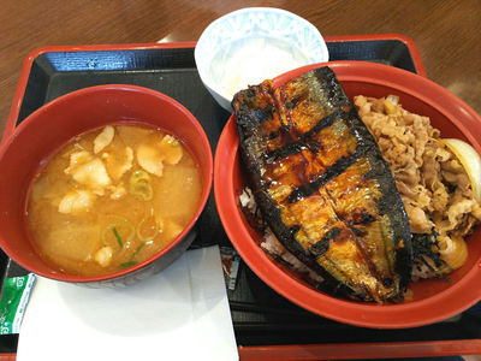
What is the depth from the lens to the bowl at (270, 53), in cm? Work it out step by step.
Opposite edges: (202, 83), (314, 25)
Physical size parallel to the image plane ≈ 10.5 cm
Size in pixels = √((314 − 202)² + (83 − 25)²) = 126 px
Focal length ≈ 370 px
Depth = focal length × physical size ÷ size in pixels = 370 × 10.5 ÷ 126 = 30.8 cm
